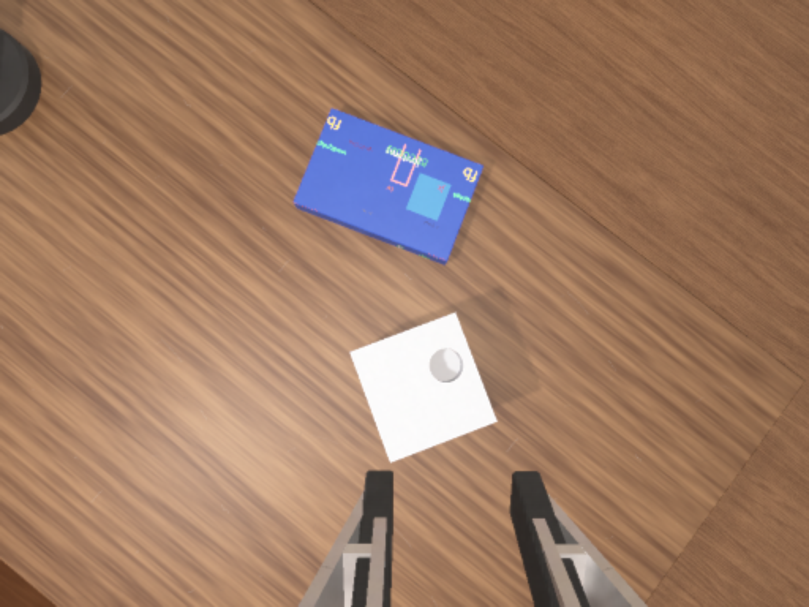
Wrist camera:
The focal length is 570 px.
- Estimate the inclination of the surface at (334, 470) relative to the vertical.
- 90 deg
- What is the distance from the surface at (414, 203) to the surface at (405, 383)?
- 5.9 inches
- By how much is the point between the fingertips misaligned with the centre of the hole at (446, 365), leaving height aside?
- 1.1 inches
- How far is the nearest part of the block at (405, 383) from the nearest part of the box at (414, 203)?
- 1.7 inches
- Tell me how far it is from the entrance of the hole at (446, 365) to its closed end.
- 0.8 inches
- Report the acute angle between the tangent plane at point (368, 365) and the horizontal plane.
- 0 deg
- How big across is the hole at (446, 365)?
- 0.9 inches
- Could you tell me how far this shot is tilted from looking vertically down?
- 5 deg
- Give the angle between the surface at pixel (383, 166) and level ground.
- 0 deg
